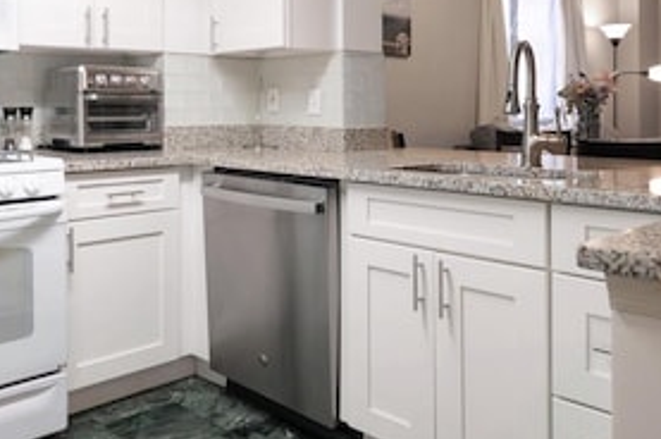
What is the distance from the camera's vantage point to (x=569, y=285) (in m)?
1.86

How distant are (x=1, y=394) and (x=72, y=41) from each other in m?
1.36

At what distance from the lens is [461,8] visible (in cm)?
525

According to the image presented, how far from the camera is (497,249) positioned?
77.2 inches

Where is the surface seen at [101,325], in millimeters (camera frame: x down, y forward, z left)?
(377, 2537, 820)

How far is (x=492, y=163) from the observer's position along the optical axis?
2.58 metres

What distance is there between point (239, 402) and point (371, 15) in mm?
1755

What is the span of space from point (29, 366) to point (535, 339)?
1464 millimetres

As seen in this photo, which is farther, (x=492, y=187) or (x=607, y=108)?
(x=607, y=108)

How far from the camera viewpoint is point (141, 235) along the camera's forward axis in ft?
8.65

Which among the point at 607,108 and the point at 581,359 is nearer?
the point at 581,359

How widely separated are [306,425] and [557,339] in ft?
3.16

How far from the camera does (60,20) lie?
2.66m

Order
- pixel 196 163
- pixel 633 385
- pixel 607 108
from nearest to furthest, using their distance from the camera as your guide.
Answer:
pixel 633 385 → pixel 196 163 → pixel 607 108

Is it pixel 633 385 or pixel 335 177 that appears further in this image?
pixel 335 177

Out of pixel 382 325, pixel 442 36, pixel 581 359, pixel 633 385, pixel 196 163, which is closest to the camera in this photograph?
pixel 633 385

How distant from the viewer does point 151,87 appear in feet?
9.55

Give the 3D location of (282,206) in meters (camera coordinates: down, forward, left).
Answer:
(-0.05, 2.39, 0.16)

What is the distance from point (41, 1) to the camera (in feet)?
8.50

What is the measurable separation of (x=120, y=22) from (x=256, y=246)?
116 centimetres

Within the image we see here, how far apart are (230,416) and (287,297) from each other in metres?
0.50

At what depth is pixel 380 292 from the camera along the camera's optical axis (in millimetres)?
2234

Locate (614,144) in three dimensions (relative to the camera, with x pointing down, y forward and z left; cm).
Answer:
(-33, 324, -115)
